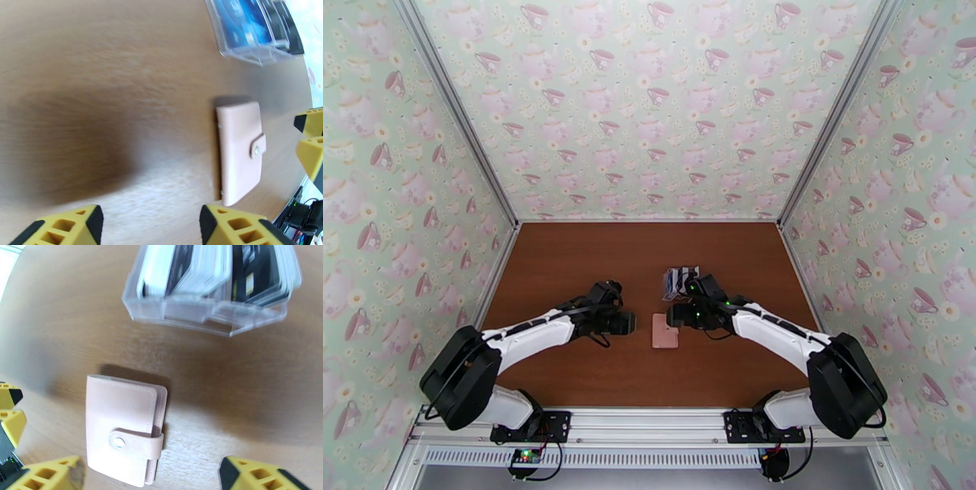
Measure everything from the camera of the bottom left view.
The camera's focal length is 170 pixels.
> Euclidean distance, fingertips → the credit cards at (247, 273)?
Around 4.8 inches to the credit cards at (247, 273).
